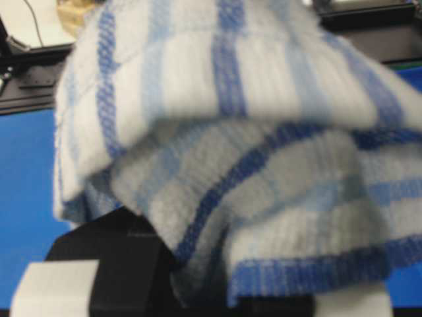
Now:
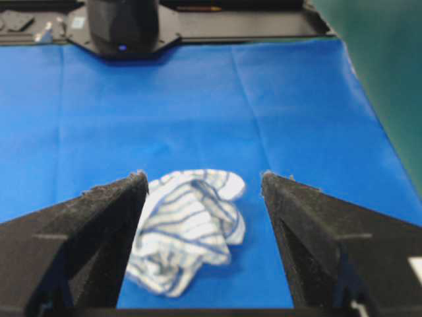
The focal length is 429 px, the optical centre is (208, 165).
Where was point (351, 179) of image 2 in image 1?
out of view
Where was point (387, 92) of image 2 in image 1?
out of view
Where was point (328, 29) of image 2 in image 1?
out of view
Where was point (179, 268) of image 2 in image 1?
out of view
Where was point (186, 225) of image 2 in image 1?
out of view
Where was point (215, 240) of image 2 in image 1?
out of view
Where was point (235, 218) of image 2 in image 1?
out of view
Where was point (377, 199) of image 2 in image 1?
out of view
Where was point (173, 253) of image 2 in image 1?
out of view
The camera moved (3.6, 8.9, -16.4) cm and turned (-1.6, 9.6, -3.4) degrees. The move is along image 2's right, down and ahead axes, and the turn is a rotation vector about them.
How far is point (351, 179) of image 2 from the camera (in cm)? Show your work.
In image 1: out of view, so can't triangulate
Depth: about 58.2 cm
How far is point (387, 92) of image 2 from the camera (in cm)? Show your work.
In image 1: out of view, so can't triangulate
Depth: about 68.7 cm
